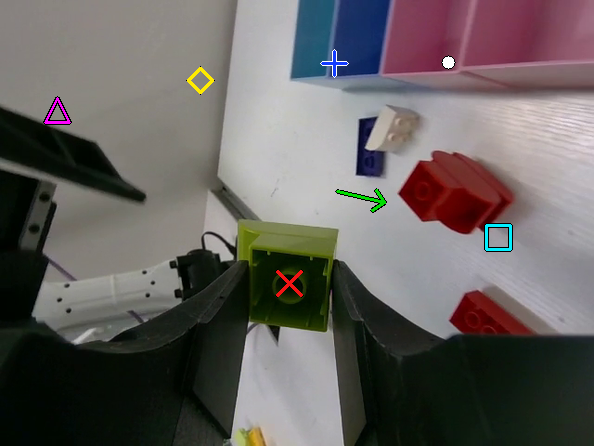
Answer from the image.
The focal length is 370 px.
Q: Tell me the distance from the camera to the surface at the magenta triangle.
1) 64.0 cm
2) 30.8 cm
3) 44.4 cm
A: 1)
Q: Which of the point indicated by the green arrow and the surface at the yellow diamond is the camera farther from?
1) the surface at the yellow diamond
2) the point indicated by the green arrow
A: 1)
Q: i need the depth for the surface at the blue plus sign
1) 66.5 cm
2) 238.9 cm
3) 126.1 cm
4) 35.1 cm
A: 4)
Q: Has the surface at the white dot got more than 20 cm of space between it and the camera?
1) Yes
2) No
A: 1)
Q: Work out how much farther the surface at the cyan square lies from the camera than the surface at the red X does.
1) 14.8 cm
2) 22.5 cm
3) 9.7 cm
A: 1)
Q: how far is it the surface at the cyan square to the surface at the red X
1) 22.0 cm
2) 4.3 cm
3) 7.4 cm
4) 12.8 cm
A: 1)
